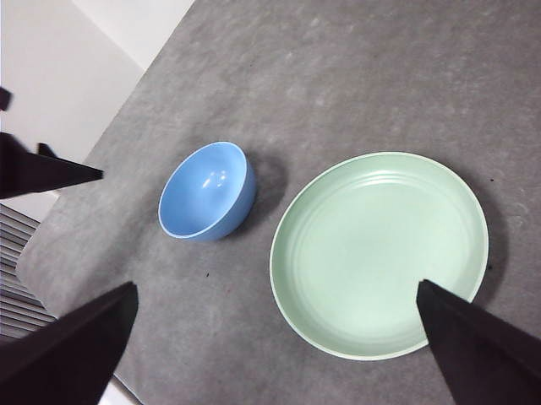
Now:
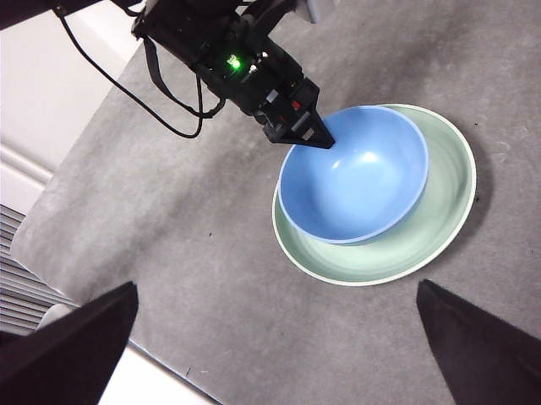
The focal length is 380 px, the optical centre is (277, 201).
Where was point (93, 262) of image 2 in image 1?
[92, 292]
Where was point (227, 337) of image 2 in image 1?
[218, 393]
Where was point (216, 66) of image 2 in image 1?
moved
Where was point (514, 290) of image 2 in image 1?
hidden
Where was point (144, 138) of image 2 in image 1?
[149, 163]
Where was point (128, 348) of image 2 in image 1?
[119, 391]
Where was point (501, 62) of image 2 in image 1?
[522, 110]
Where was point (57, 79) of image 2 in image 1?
[75, 89]
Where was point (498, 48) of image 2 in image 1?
[519, 94]
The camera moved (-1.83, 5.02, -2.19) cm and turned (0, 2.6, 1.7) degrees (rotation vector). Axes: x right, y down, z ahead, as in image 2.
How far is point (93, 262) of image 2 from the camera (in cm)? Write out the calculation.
Match in image 1: (92, 292)
Lens distortion: small
Without the rotation = (92, 292) rotated by (0, -2.6, -1.7) degrees = (73, 300)
Shift in y = 300 − 262 = 38 px
Pixels from centre = 300 − 201 = 99 px
Depth = (focal length × move down − pixels from centre × move ahead) / shift = (380 × 5.02 − 99 × (-2.19)) / 38 = (1907.6 − (-216.81)) / 38 = 2124.41 / 38 = 55.9 cm
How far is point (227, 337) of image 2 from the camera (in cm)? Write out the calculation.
Match in image 1: (218, 393)
Lens distortion: small
Without the rotation = (218, 393) rotated by (0, -2.6, -1.7) degrees = (206, 396)
Shift in y = 396 − 337 = 59 px
Pixels from centre = 396 − 201 = 195 px
Depth = (focal length × move down − pixels from centre × move ahead) / shift = (380 × 5.02 − 195 × (-2.19)) / 59 = (1907.6 − (-427.05)) / 59 = 2334.65 / 59 = 39.6 cm
